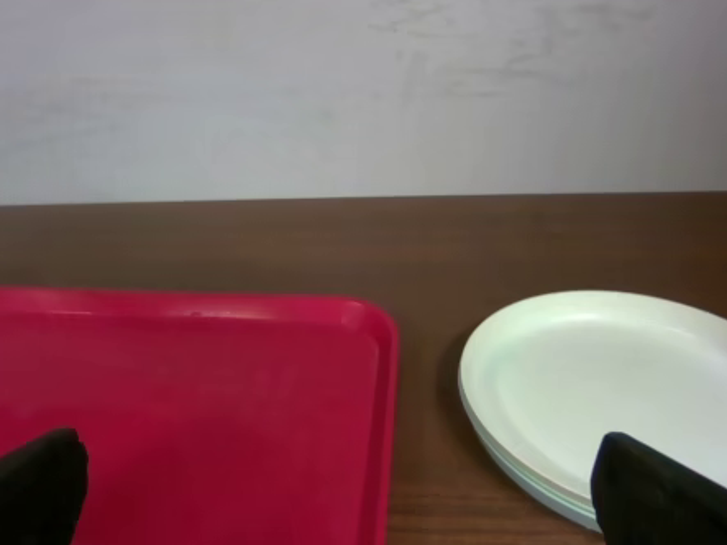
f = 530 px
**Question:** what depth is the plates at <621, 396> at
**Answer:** 324 mm

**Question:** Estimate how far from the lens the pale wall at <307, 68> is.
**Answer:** 555 mm

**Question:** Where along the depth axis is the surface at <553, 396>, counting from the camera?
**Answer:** 325 mm

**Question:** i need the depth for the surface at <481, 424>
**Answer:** 284 mm

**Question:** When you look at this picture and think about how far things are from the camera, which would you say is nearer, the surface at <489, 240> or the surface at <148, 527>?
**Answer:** the surface at <148, 527>

